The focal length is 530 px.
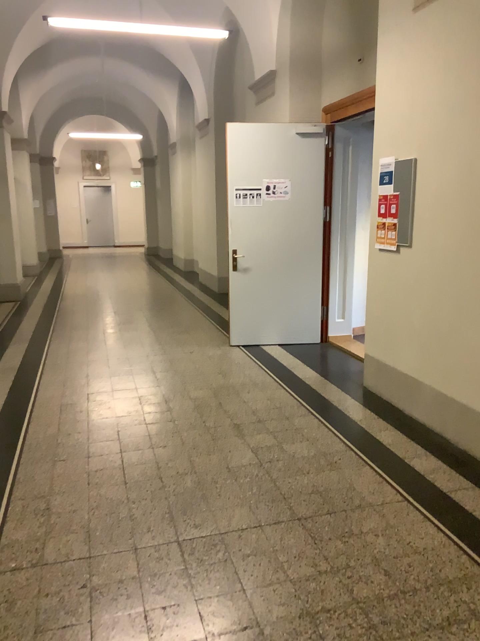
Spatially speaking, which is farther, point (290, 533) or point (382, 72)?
point (382, 72)

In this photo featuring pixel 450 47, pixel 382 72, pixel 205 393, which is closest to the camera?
pixel 450 47

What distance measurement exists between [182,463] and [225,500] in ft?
1.63

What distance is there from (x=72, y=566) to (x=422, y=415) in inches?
99.6

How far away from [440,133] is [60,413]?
330 cm

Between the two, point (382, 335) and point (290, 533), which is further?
point (382, 335)

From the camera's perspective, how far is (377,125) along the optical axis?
13.2 feet

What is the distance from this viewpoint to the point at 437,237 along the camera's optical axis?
3.47m

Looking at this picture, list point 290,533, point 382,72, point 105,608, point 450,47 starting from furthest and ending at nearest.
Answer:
point 382,72
point 450,47
point 290,533
point 105,608

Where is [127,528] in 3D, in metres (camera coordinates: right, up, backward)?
(-0.54, -1.04, -2.57)

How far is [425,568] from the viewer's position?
2.27m

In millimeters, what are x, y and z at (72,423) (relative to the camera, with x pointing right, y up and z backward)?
(-1195, -786, -3818)

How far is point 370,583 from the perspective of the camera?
218cm

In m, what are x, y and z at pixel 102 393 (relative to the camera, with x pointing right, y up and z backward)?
(-1.13, -0.66, -4.41)

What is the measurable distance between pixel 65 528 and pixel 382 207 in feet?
9.77

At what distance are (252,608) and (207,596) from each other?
7.5 inches

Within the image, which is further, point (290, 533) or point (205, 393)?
point (205, 393)

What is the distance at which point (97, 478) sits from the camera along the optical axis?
304cm

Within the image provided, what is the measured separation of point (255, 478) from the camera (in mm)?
3047

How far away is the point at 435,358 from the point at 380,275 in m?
0.83

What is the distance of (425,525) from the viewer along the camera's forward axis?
2.57 m

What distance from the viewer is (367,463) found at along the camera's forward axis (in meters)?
3.21

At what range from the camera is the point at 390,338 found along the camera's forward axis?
4.12 metres
